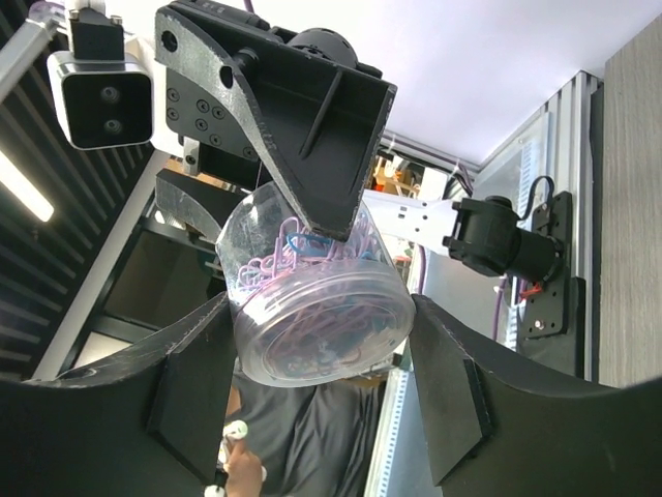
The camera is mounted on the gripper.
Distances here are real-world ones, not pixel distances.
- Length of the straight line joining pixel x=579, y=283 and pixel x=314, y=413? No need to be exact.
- It comes to 88 centimeters.
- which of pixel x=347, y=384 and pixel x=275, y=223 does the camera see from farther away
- I think pixel x=347, y=384.
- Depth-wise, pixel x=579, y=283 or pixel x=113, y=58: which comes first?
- Looks like pixel x=113, y=58.
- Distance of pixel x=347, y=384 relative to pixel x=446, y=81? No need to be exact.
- Straight line: 90 centimeters.
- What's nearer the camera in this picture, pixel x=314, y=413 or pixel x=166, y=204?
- Pixel x=166, y=204, by the look of it.
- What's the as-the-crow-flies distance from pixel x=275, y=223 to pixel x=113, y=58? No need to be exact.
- ~14 centimeters
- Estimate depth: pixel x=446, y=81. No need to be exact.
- The depth is 69 centimeters.
